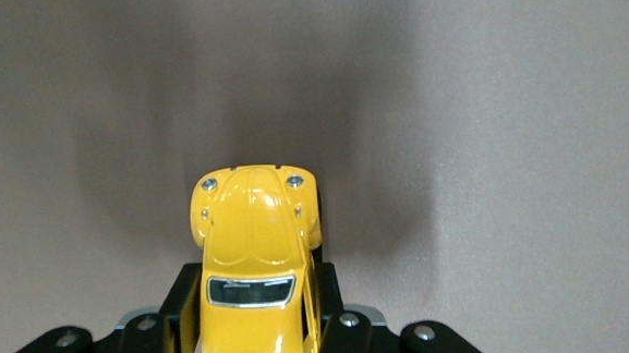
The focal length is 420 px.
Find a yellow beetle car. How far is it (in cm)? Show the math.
Pixel: (254, 214)
Opposite edges: (200, 282), (313, 273)
Span in pixels = sqrt((313 - 200)**2 + (282 - 273)**2) = 113 px
Real span ~ 3.7 cm
Depth = focal length * real span / span in pixels = 420 * 3.7 / 113 = 13.8 cm
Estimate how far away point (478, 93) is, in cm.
15.2
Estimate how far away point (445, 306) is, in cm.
15.9
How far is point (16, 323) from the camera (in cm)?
18.2
